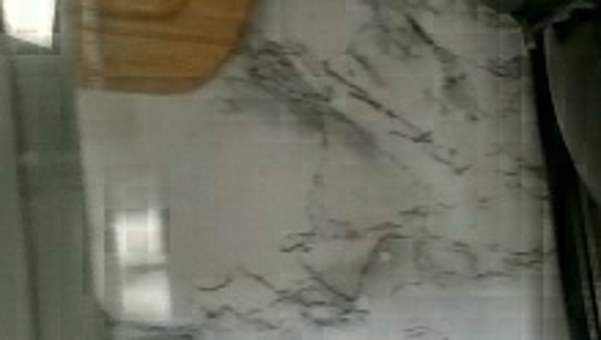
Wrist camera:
Prompt: what depth is pixel (256, 23) at
(in millimetres) Reply in plain English.
Response: About 249mm.

Prompt: What's the depth of pixel (4, 267) in this frame (millimetres)? Reply in plain English.
Response: Pixel (4, 267) sits about 150mm away.

Prompt: Which has more distance from the camera: pixel (168, 58) or pixel (75, 228)? Reply in plain English.
Response: I think pixel (168, 58).

Prompt: How far off is pixel (404, 242) from whoever took this picture (millimetres)? Reply in plain English.
Response: Depth: 253mm.

Prompt: I'm checking: pixel (487, 300) further than 460mm from the camera? (Y/N)
Response: N

Prompt: Estimate the distance between the camera and pixel (338, 23). (in millimetres) Reply in plain English.
Response: Somewhere near 256mm.

